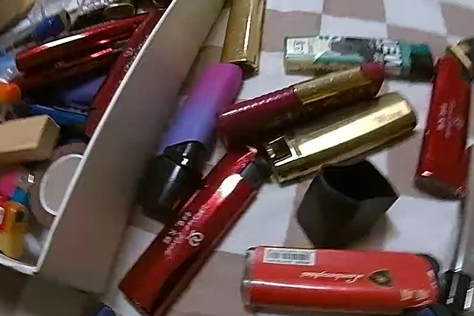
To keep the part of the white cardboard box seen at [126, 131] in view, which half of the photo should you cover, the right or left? Right.
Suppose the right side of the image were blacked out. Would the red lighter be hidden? Yes.
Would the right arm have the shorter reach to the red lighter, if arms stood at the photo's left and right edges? Yes.
